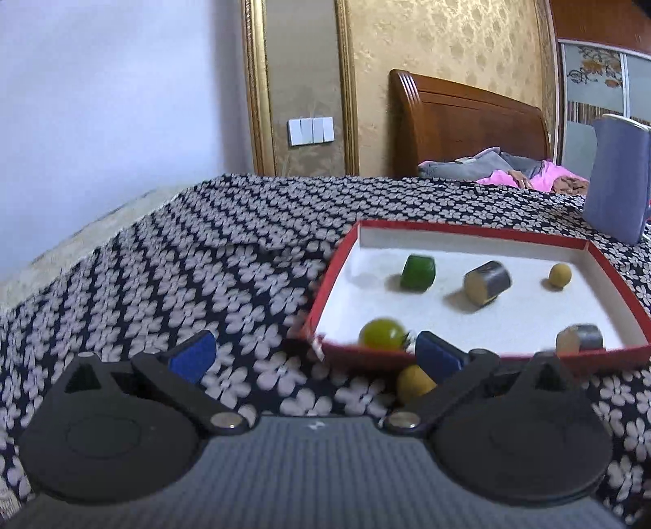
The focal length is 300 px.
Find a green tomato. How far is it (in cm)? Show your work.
Location: (383, 333)
Edges: (359, 333), (406, 333)
Size in pixels = 406 − 359 = 47 px
Actual size ≈ 3.2 cm
Distance from the camera = focal length × actual size ÷ size in pixels = 300 × 3.2 ÷ 47 = 20.4 cm
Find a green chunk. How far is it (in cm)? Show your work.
Location: (419, 272)
Edges: (415, 291), (421, 255)
Size in pixels = √((421 − 415)² + (291 − 255)²) = 36 px
Actual size ≈ 3.4 cm
Distance from the camera = focal length × actual size ÷ size in pixels = 300 × 3.4 ÷ 36 = 28.3 cm
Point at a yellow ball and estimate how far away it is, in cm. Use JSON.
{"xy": [561, 272], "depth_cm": 24.1}
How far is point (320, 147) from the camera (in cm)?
102.8
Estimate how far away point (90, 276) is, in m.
0.339
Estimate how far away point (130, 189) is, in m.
0.802
